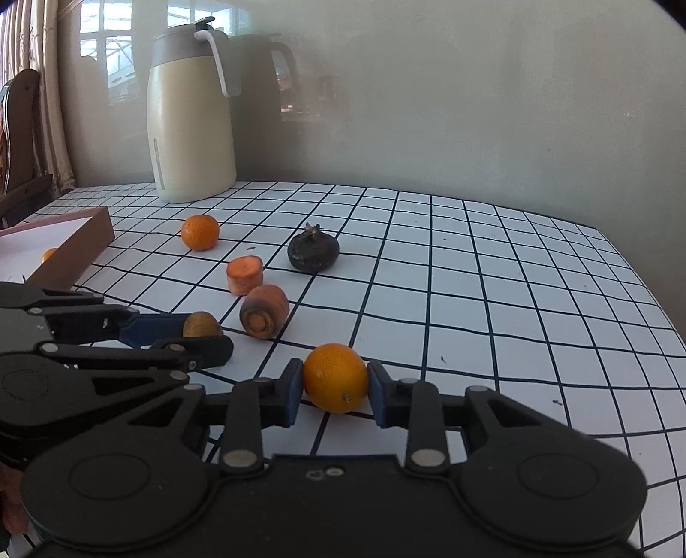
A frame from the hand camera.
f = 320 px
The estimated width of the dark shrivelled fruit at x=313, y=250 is 4.0 centimetres.
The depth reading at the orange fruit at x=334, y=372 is 13.0 centimetres.
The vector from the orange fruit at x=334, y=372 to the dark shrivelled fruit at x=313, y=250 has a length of 14.5 centimetres.
